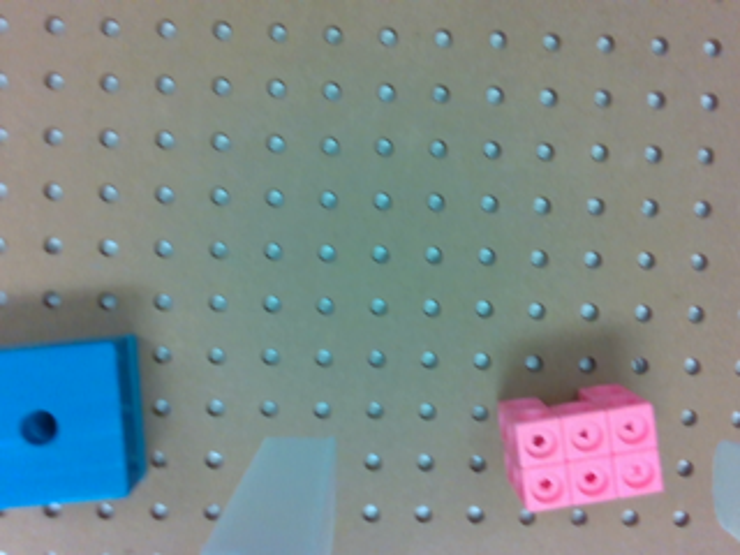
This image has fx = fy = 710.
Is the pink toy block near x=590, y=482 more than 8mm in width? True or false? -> true
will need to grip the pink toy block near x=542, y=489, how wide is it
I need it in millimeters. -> about 20mm
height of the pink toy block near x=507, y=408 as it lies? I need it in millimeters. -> about 20mm
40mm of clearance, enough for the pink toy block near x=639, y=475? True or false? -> true
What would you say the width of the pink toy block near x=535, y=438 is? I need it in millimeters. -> about 23mm
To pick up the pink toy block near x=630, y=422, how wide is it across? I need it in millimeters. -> about 19mm
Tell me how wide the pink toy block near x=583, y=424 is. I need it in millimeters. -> about 19mm
